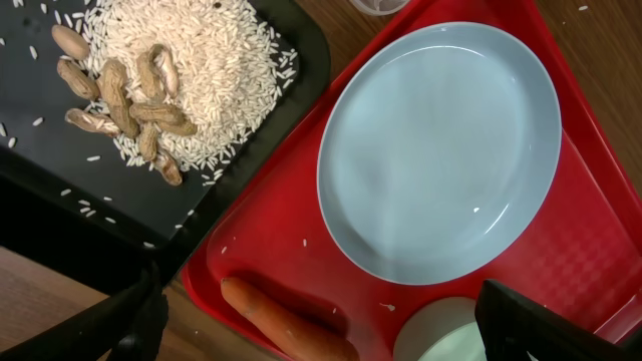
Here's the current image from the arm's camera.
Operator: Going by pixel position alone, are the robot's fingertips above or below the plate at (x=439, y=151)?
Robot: In the 2D image, the robot's fingertips are below the plate at (x=439, y=151).
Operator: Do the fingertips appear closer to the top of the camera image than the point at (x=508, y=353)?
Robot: Yes.
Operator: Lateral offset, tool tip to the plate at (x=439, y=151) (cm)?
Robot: Maybe 8.8 centimetres right.
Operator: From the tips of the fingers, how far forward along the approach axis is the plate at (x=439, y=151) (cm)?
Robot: I'd say 15.7 centimetres.
